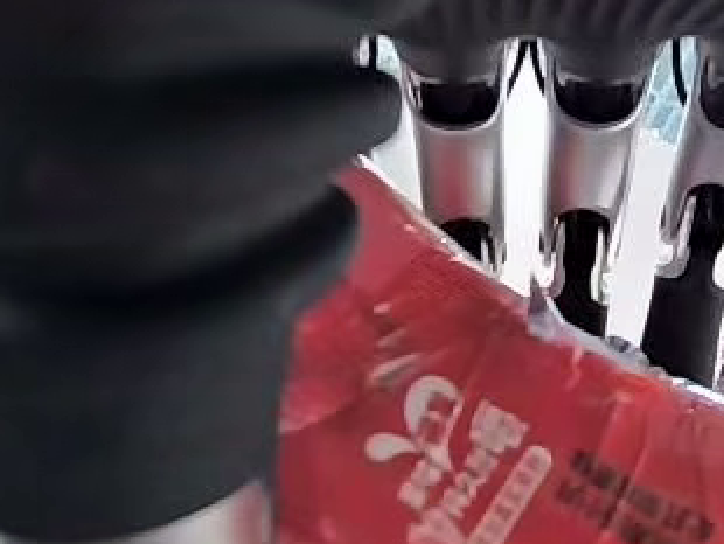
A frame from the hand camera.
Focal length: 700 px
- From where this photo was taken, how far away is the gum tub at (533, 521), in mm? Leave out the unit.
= 83
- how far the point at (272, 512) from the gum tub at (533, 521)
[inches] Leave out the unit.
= 1.3
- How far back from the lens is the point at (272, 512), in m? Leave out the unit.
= 0.076
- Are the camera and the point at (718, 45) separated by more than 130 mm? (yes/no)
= no
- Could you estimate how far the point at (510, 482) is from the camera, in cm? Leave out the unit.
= 8.5
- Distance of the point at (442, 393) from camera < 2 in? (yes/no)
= no
